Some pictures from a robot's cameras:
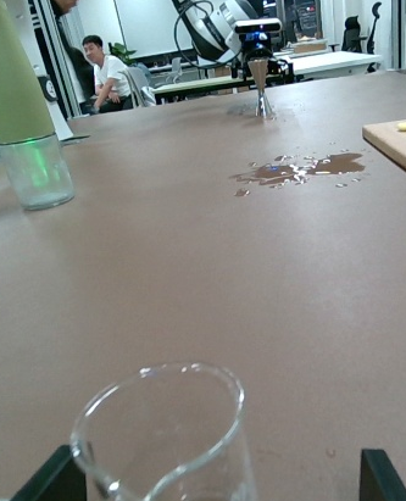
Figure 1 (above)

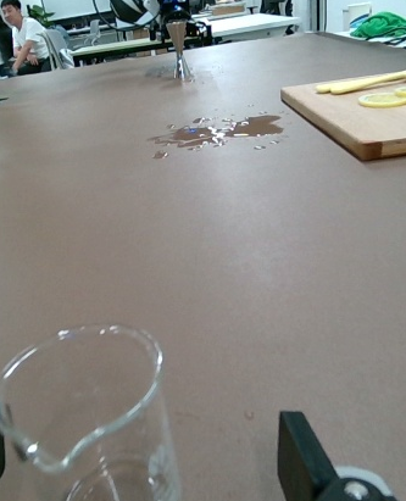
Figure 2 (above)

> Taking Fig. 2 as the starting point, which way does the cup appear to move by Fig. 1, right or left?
right
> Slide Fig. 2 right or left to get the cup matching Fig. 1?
right
